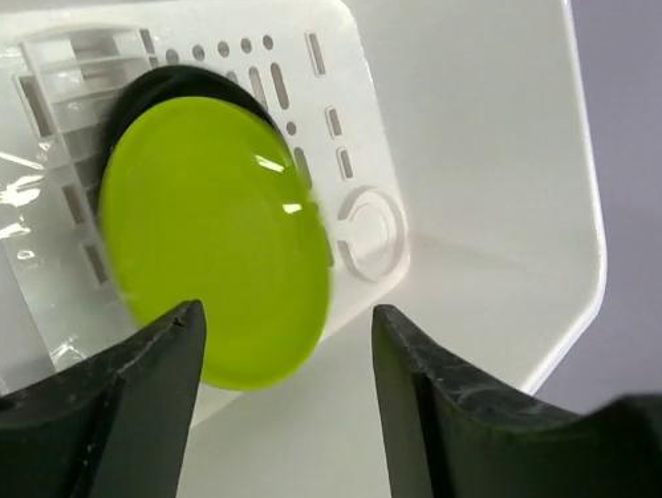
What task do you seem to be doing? I seem to be placing a plate in a dish rack or picking one up from it.
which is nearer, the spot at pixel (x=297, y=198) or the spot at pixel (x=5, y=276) spot at pixel (x=5, y=276)
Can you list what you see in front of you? a green plate, a dark round object behind it, a white rack, a white bin or tub
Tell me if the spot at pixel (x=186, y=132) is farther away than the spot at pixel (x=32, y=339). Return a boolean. true
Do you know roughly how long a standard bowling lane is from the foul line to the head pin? It's 60 feet, or about 18.3 metres.
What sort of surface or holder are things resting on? a white plastic dish rack
